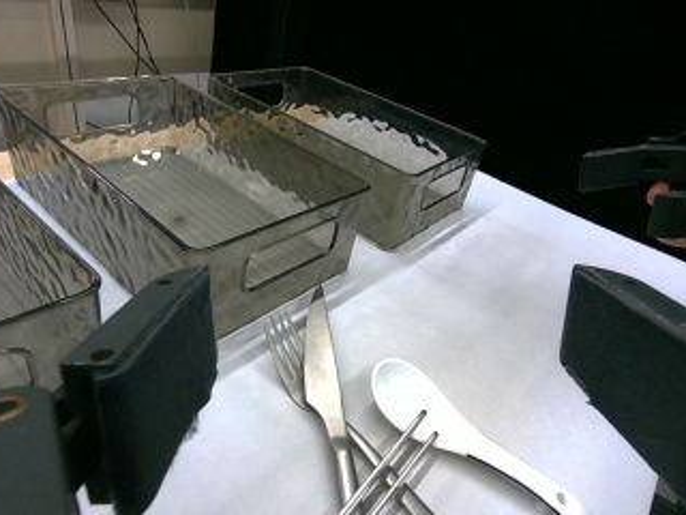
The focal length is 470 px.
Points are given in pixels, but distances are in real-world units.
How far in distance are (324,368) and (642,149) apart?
241 millimetres

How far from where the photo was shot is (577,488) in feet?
0.833

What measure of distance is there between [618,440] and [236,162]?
1.215 ft

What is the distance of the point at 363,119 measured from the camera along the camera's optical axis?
0.559 metres

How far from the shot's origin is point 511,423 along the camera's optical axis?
282 mm

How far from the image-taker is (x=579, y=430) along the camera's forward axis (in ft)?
0.941

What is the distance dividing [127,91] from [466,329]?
37.0 centimetres

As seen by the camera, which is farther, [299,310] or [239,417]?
[299,310]

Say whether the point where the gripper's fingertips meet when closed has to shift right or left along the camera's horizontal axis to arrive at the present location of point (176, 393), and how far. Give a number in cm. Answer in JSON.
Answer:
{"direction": "left", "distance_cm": 4.0}

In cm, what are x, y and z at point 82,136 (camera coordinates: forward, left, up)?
(42.4, 23.5, 11.0)

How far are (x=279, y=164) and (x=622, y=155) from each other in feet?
0.836

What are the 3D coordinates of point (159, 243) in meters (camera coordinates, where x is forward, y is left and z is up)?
(0.257, 0.100, 0.008)

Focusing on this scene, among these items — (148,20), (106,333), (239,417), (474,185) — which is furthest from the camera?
(148,20)

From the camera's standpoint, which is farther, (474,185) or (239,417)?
(474,185)

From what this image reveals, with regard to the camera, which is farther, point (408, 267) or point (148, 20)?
point (148, 20)

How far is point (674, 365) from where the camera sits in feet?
0.222

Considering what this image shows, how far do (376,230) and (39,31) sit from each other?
3.564 feet

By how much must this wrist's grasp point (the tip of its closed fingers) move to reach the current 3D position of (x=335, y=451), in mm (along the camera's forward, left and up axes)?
(129, 16, -93)

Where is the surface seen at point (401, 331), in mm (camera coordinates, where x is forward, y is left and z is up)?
(333, -42, -53)

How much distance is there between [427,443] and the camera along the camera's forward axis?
25.5 cm

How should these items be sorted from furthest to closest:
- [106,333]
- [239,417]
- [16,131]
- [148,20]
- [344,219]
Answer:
[148,20], [16,131], [344,219], [239,417], [106,333]

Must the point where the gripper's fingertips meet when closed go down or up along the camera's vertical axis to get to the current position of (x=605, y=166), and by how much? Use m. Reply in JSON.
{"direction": "up", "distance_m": 0.066}

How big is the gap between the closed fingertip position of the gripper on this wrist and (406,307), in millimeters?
247

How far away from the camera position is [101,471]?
0.215ft

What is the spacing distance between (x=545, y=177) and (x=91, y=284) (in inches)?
31.62

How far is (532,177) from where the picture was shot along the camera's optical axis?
848mm

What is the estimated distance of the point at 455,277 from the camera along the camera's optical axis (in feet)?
1.312
